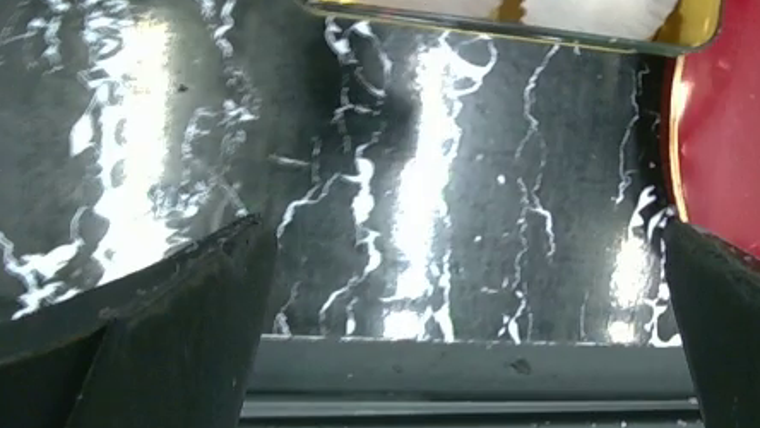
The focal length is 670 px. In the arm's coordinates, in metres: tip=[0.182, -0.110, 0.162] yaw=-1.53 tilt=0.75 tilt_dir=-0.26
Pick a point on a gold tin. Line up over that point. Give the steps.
Gold tin: at (497, 28)
Going straight down, the gripper lands at: (383, 139)
Error right in the image ≈ 0.037 m
Error up in the image ≈ 0.049 m
Image right, in the arm's axes = (cos(yaw), sin(yaw)) = (cos(-1.53), sin(-1.53)) = (0.041, -0.999)
Image up, in the arm's axes = (-sin(yaw), cos(yaw)) = (0.999, 0.041)
Move = error right * image right + error up * image up = 0.037 * (0.041, -0.999) + 0.049 * (0.999, 0.041) = (0.050, -0.035) m
Target = tip + move = (0.182, -0.110) + (0.050, -0.035) = (0.232, -0.145) m
Distance to move = sqrt(0.050^2 + (-0.035)^2) = 0.061 m
Lined up before the move (within 0.02 m)? 0.061 >= 0.02, so no
